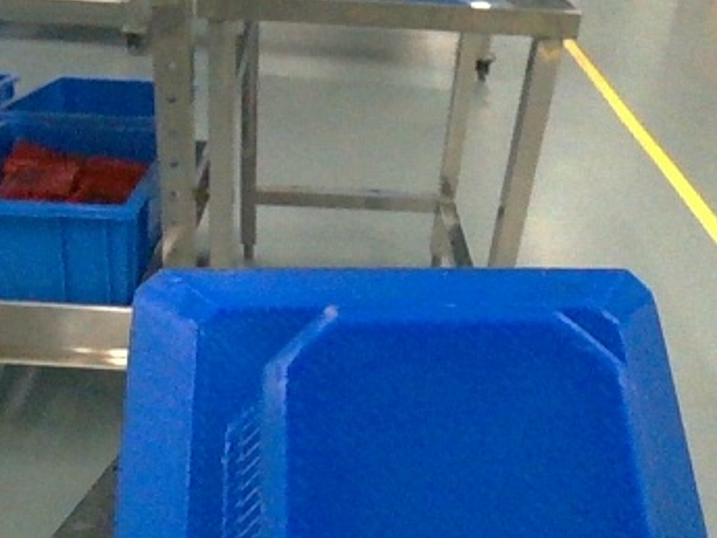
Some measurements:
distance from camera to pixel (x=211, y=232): 54 in
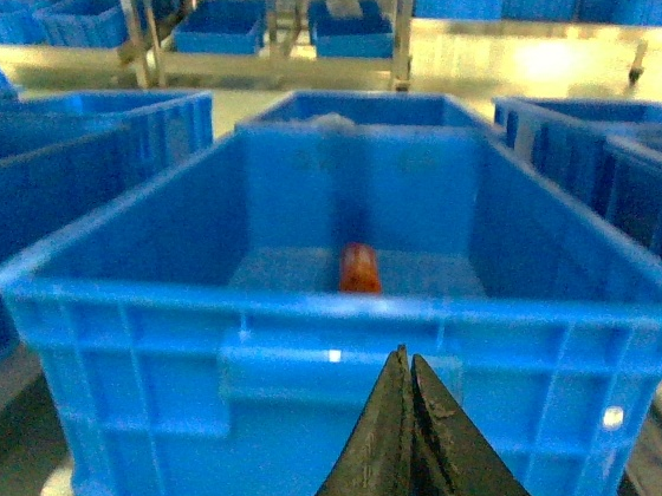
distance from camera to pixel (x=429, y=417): 3 in
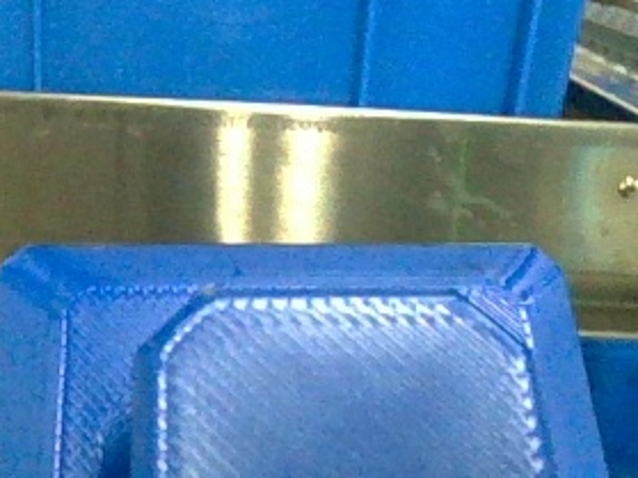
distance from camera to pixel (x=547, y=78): 16 in
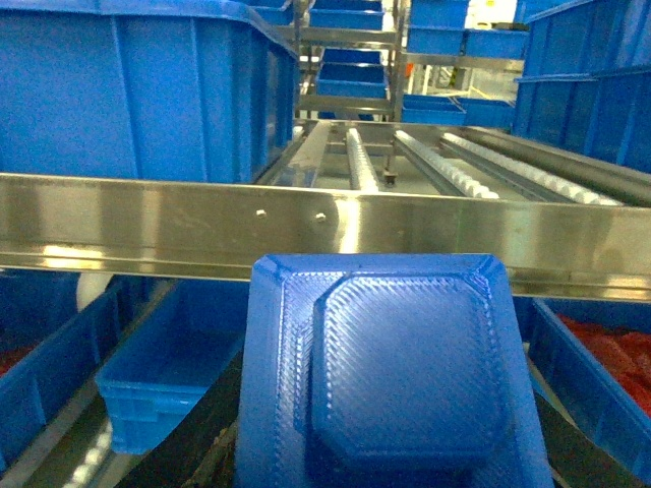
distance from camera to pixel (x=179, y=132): 14 in
